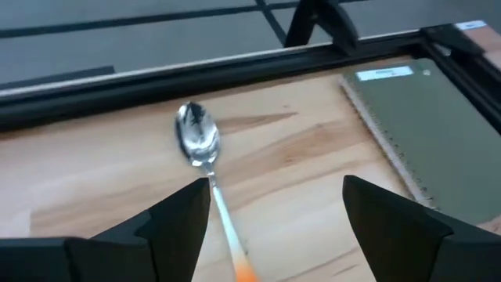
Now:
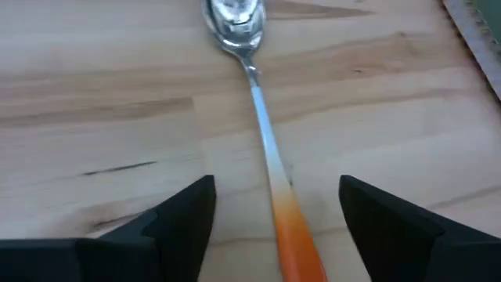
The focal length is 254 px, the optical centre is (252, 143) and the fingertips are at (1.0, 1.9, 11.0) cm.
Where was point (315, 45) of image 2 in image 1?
[257, 146]
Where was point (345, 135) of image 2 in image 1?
[283, 210]
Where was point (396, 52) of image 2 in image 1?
[316, 140]
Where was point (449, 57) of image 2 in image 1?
[356, 136]
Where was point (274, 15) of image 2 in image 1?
[227, 129]
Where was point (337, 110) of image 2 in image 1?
[275, 192]
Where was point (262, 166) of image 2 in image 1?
[225, 244]
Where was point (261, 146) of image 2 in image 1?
[223, 229]
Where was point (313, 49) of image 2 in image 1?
[256, 150]
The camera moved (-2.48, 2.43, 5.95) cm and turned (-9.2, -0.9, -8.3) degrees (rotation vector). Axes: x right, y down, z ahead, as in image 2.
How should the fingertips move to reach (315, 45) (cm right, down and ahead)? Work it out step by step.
Match in image 1: (257, 146)
Lens distortion: small
Without the rotation = (257, 146) rotated by (9.2, 0.9, 8.3) degrees = (264, 106)
Disparity in y = 106 - 45 = 61 px
Pixels from centre = 106 - 143 = -37 px
Depth = (focal length * move down - pixels from centre * move ahead) / disparity = (254 * 2.43 - (-37) * 5.95) / 61 = (617.22 - (-220.15)) / 61 = 837.37 / 61 = 13.7 cm
Right of the camera = (x - centre x) * depth / focal length = (315 - 252) * 13.7 / 254 = 3.4 cm
Down from the camera = (y - centre y) * depth / focal length = (45 - 143) * 13.7 / 254 = -5.3 cm
From the fingertips = (right, down, depth) - fingertips = (3.4, -5.3, 13.7) - (1.0, 1.9, 11.0) = (2.4, -7.2, 2.7) cm
Between the fingers? no
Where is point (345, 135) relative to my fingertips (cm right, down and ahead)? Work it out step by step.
Match in image 1: (283, 210)
Lens distortion: small
Without the rotation = (283, 210) rotated by (9.2, 0.9, 8.3) degrees = (279, 172)
Disparity in x = 279 - 345 = -66 px
Pixels from centre = 279 - 252 = 27 px
Depth = (focal length * move right - pixels from centre * move ahead) / disparity = (254 * (-2.48) - 27 * 5.95) / (-66) = (-629.92 - 160.65) / (-66) = -790.57 / (-66) = 12.0 cm
Right of the camera = (x - centre x) * depth / focal length = (345 - 252) * 12.0 / 254 = 4.4 cm
Down from the camera = (y - centre y) * depth / focal length = (135 - 143) * 12.0 / 254 = -0.4 cm
From the fingertips = (right, down, depth) - fingertips = (4.4, -0.4, 12.0) - (1.0, 1.9, 11.0) = (3.4, -2.3, 1.0) cm
Between the fingers? no
